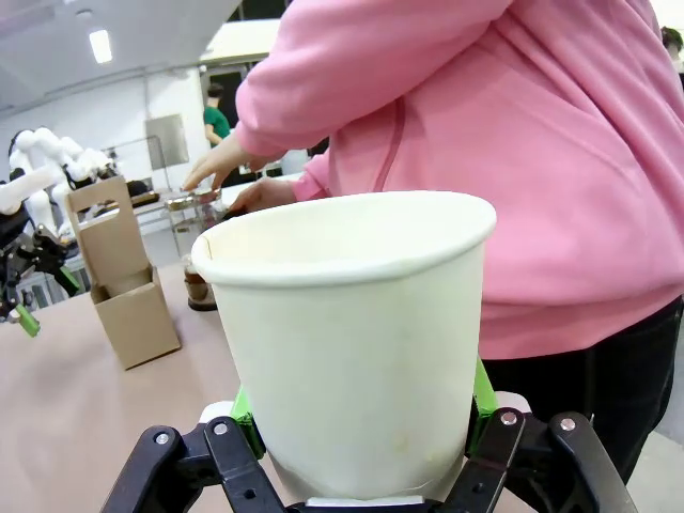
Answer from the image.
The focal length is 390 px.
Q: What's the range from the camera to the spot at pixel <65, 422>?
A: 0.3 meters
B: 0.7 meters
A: A
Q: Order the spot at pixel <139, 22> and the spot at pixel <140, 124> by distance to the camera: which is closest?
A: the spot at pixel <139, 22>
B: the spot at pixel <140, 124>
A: A
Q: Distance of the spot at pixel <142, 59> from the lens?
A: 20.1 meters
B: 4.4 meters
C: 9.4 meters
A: B
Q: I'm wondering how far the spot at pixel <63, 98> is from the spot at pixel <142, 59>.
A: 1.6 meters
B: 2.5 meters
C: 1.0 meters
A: A
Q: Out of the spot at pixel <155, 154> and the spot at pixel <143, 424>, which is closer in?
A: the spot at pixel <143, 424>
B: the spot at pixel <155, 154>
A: A
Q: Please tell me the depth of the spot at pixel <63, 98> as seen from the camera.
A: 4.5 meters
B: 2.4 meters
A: A
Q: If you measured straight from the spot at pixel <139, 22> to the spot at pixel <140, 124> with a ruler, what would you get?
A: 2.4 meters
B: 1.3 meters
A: A
